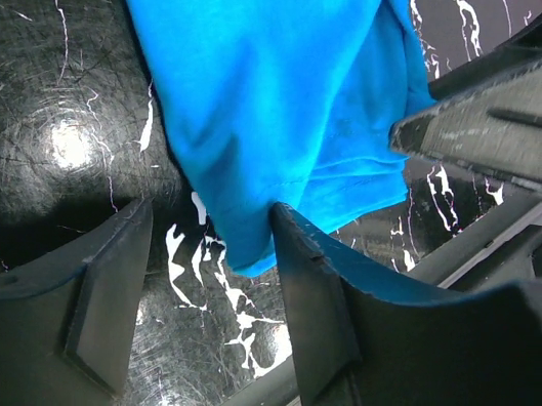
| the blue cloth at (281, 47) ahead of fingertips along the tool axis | 6.3 centimetres |
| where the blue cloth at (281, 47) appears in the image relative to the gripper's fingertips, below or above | above |
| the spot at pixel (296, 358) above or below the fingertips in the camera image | below |
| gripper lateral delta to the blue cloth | 2.9 centimetres to the right |
